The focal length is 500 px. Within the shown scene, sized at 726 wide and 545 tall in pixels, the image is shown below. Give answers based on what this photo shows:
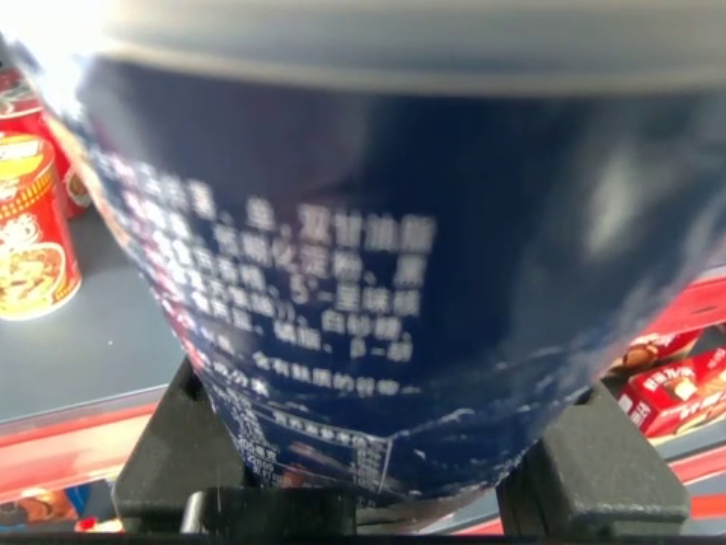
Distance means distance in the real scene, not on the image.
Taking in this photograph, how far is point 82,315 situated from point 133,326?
41mm

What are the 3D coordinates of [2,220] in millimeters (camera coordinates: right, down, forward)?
(-215, -31, 278)

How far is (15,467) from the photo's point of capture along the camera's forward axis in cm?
26.0

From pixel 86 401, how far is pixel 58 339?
0.060 m

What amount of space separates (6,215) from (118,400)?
0.129 metres

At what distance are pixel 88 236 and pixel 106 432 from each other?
7.72 inches

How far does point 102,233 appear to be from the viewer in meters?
0.403

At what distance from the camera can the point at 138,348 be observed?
1.033 feet

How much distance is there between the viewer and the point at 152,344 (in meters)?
0.319

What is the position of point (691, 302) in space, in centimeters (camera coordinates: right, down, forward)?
(26.1, 2.4, 41.0)

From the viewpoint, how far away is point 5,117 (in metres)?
0.346

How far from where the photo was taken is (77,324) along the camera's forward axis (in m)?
0.328

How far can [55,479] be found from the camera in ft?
0.885

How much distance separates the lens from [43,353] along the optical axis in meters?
0.307

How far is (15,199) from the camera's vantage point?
27.8 cm

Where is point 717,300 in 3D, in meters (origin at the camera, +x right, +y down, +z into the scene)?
(0.286, 0.023, 0.418)
